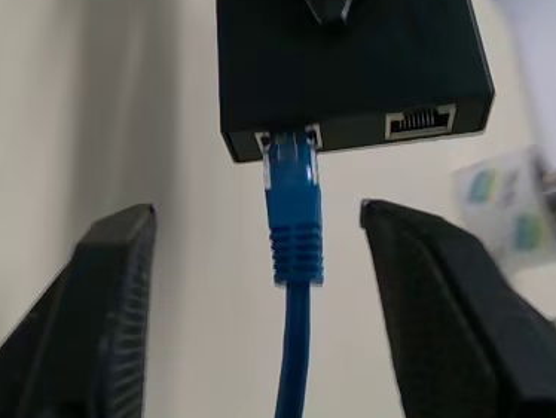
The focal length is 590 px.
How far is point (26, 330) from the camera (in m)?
0.07
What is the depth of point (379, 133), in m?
0.13
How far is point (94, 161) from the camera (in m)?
0.19
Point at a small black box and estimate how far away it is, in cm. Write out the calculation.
Pixel: (399, 75)
Opposite edges: (219, 76), (476, 27)
Size in pixels = √((476 - 219)² + (76 - 27)²) = 262 px
Actual size ≈ 5.8 cm
Distance from the camera = focal length × actual size / size in pixels = 590 × 5.8 / 262 = 13.1 cm
